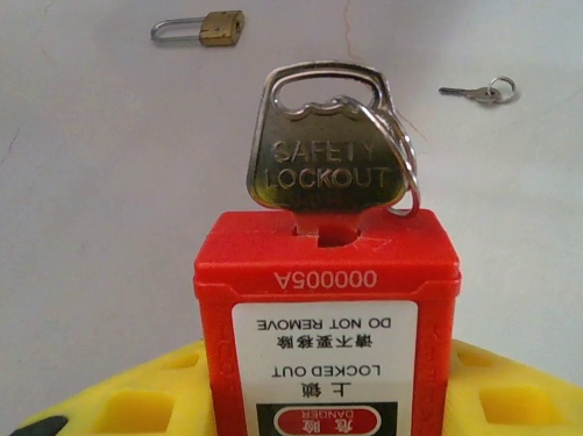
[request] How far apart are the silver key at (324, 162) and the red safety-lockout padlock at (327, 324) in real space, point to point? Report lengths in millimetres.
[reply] 25
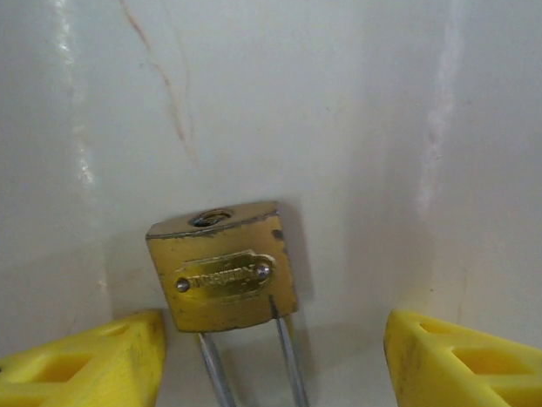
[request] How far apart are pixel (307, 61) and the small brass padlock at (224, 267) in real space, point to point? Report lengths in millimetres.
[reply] 48
